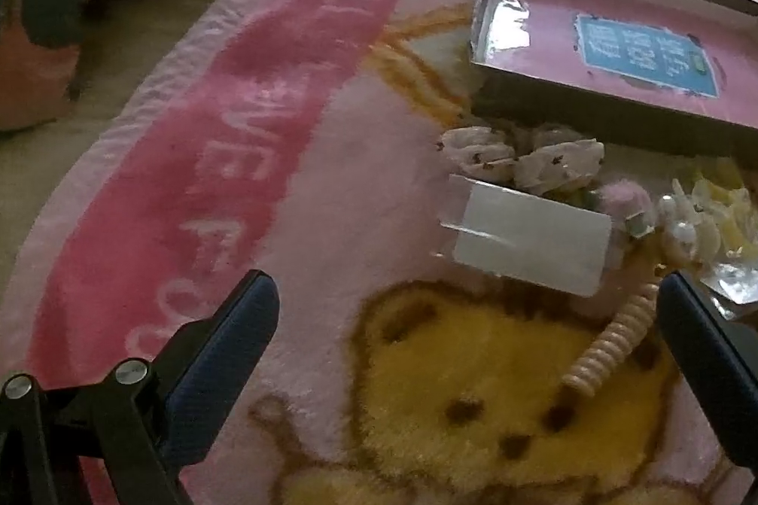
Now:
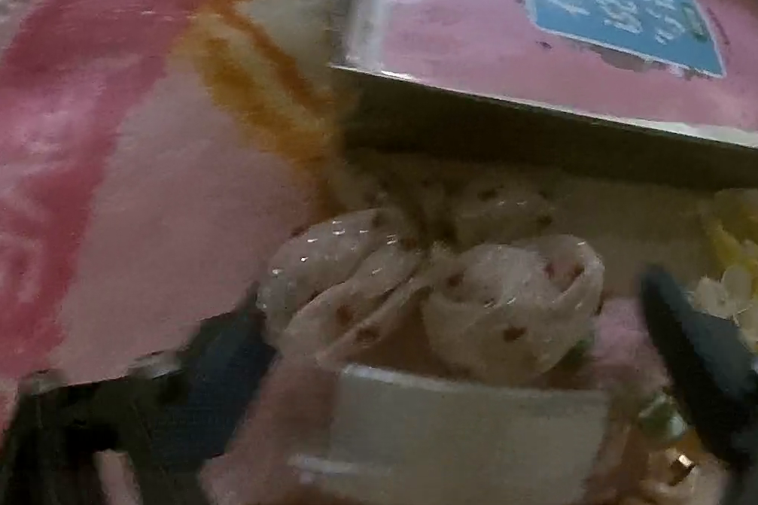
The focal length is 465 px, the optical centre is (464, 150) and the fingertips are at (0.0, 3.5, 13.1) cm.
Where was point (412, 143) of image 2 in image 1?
[510, 112]
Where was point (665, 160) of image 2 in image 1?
[657, 127]
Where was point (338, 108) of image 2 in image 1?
[469, 92]
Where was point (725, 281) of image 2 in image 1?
[693, 190]
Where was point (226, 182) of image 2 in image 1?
[401, 128]
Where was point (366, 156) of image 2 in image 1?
[485, 117]
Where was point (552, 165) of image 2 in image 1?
[590, 130]
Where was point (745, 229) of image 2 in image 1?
[718, 177]
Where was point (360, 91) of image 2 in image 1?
[485, 78]
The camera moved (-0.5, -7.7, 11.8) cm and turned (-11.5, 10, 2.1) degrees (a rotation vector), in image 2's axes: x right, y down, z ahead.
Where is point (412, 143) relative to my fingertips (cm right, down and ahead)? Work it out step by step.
Same point in image 1: (510, 112)
Lens distortion: small
Corrected for the turn = (510, 112) rotated by (11.5, -10, -2.1) degrees = (425, 15)
Shift in y = 15 − 143 = -128 px
Pixels from centre = 15 − 150 = -135 px
Depth = (focal length × move down − pixels from centre × move ahead) ÷ shift = (465 × (-7.7) − (-135) × 11.8) ÷ (-128) = (-3580.5 − (-1593)) ÷ (-128) = -1987.5 ÷ (-128) = 15.5 cm
Right of the camera = (x − centre x) × depth ÷ focal length = (412 − 464) × 15.5 ÷ 465 = -1.7 cm
Down from the camera = (y − centre y) × depth ÷ focal length = (143 − 150) × 15.5 ÷ 465 = -0.2 cm
Offset = (right, down, depth) − fingertips = (-1.7, -0.2, 15.5) − (0.0, 3.5, 13.1) = (-1.7, -3.7, 2.4) cm
Between the fingers? no
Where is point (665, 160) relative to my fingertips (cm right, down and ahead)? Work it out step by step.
Same point in image 1: (657, 127)
Lens distortion: small
Corrected for the turn = (657, 127) rotated by (11.5, -10, -2.1) degrees = (569, 29)
Shift in y = 29 − 160 = -131 px
Pixels from centre = 29 − 150 = -121 px
Depth = (focal length × move down − pixels from centre × move ahead) ÷ shift = (465 × (-7.7) − (-121) × 11.8) ÷ (-131) = (-3580.5 − (-1427.8)) ÷ (-131) = -2152.7 ÷ (-131) = 16.4 cm
Right of the camera ≈ 7.6 cm
Down from the camera ≈ 0.4 cm
Offset = (right, down, depth) − fingertips = (7.6, 0.4, 16.4) − (0.0, 3.5, 13.1) = (7.6, -3.1, 3.3) cm
Between the fingers? no
